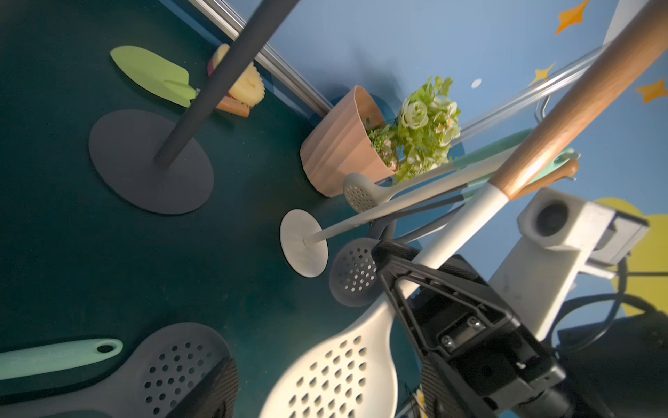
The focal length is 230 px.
Would you say the end effector should go up or down, in its camera view, to point directly at the flower pot at pixel <336, 144>? Answer: Up
Give me the depth of the flower pot at pixel <336, 144>. No need to be exact. Answer: 49cm
gripper to the flower pot at pixel <336, 144>: go left or go right? Answer: Right
